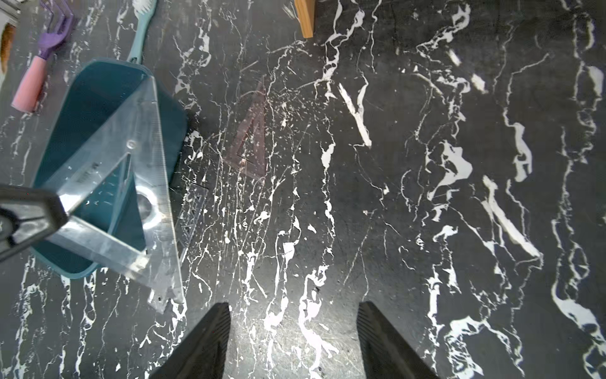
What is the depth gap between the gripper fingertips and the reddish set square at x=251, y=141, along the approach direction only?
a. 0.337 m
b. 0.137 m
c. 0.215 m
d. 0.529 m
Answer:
c. 0.215 m
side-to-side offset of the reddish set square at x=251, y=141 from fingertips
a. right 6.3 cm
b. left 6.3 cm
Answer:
b. left 6.3 cm
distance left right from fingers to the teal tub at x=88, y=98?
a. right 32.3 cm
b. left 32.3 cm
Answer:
b. left 32.3 cm
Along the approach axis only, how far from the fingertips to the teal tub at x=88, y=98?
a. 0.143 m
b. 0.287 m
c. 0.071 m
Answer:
b. 0.287 m
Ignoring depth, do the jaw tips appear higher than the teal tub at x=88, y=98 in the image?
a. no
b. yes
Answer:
a. no
